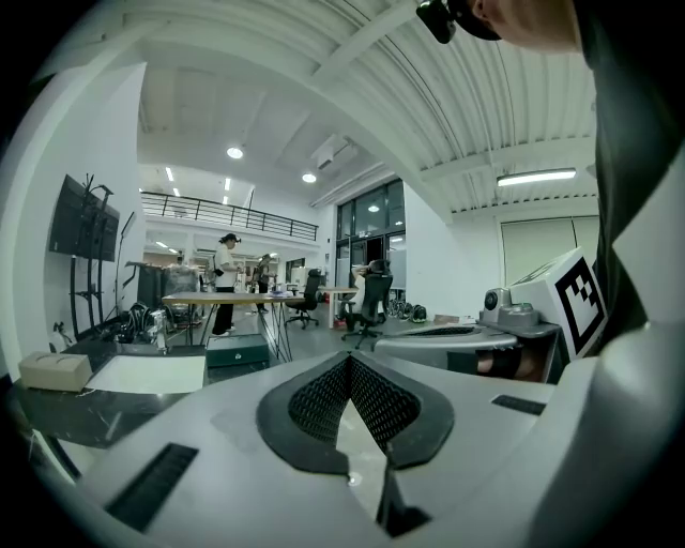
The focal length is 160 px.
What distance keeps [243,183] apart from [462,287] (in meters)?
8.91

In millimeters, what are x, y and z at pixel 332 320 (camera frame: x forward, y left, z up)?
(3045, 277, -906)

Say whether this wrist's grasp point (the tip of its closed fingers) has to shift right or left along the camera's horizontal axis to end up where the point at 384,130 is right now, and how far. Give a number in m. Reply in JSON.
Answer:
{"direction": "right", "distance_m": 0.398}

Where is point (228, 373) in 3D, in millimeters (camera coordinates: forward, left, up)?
(470, 442, -372)

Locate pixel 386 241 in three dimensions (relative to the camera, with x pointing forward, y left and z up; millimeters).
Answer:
(5271, -1342, 1082)

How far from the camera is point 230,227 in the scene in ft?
16.33

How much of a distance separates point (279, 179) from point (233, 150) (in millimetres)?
2567

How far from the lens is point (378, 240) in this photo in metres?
5.53

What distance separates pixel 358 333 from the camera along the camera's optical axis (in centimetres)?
254.1

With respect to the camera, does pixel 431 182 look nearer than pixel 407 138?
No

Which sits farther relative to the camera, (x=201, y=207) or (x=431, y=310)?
(x=201, y=207)

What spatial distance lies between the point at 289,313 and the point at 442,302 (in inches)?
149.41

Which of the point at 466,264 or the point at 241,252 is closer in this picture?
the point at 466,264

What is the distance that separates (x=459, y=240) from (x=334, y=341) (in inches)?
140.40

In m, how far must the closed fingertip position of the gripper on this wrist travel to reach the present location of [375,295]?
2.09

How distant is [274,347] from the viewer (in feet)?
6.70

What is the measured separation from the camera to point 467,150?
58.37 inches

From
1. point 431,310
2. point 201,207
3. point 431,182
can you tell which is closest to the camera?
point 431,182

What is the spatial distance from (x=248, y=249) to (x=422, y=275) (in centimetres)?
655.1

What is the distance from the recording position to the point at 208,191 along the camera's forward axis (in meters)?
5.47

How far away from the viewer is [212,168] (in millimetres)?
4479

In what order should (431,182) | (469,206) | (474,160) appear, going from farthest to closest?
(469,206), (431,182), (474,160)

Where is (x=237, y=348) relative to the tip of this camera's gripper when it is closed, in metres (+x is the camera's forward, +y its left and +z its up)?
(0.409, 0.427, -0.233)

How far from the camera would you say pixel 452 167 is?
1.76 metres

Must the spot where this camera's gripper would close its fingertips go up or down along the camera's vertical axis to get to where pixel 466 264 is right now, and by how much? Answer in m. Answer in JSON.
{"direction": "up", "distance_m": 0.257}

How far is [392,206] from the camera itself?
5219 millimetres

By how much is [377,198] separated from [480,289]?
14.839 ft
